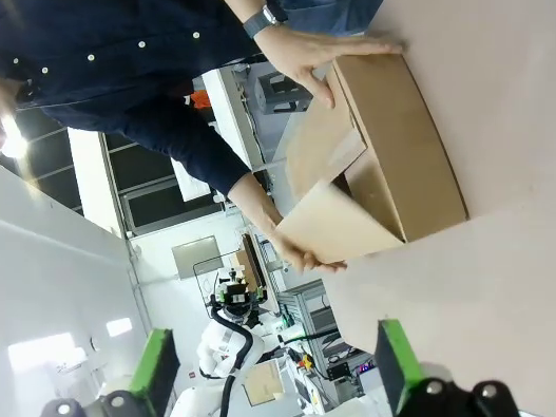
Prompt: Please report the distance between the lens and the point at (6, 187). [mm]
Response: 2428

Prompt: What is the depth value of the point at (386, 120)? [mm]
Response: 442

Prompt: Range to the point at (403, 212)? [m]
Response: 0.42

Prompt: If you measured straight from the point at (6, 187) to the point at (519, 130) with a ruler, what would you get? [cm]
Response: 314

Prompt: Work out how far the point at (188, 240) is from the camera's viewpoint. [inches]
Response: 238

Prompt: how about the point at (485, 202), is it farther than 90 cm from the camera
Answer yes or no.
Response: No.

